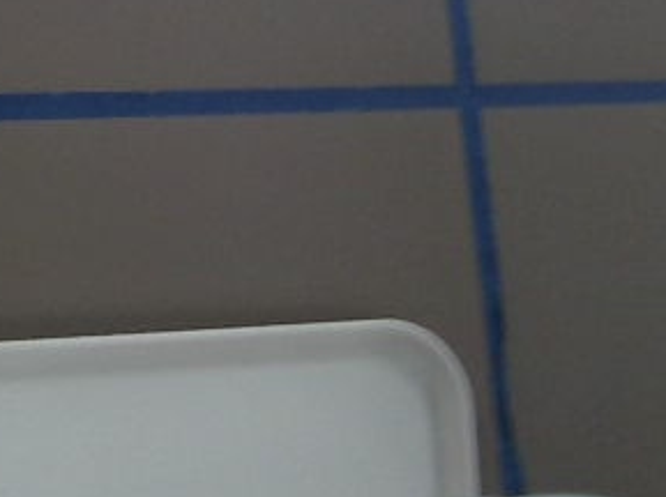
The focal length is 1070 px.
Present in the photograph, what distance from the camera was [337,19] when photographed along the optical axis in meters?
0.42

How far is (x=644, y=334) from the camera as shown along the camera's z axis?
18.08 inches

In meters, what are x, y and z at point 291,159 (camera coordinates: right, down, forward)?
(-0.016, -0.034, 0.406)

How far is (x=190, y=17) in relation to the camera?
15.62 inches

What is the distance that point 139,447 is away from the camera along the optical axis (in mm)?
367

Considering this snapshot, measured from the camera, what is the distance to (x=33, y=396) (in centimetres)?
35.5

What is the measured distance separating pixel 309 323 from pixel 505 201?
0.10m

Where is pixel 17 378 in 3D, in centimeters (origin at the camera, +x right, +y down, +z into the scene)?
(-10.5, 4.4, 35.3)

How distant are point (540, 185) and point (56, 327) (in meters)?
0.21

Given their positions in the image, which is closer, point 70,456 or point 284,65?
point 70,456

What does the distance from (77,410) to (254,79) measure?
0.457 ft

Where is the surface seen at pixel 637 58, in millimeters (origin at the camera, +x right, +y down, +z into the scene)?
(132, -83, 477)

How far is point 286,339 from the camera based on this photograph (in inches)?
15.37

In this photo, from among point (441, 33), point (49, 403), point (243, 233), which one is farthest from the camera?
point (441, 33)

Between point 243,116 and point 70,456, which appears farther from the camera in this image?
point 243,116

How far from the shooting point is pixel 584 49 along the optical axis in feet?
1.53

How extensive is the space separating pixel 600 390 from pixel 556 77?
130 mm

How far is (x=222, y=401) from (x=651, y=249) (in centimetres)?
19.9

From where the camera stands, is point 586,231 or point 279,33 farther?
point 586,231

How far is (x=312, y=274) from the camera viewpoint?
1.323ft

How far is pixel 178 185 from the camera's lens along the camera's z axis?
1.269ft

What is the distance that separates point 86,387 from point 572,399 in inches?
7.68

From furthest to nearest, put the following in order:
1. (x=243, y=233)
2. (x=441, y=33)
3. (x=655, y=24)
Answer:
(x=655, y=24)
(x=441, y=33)
(x=243, y=233)
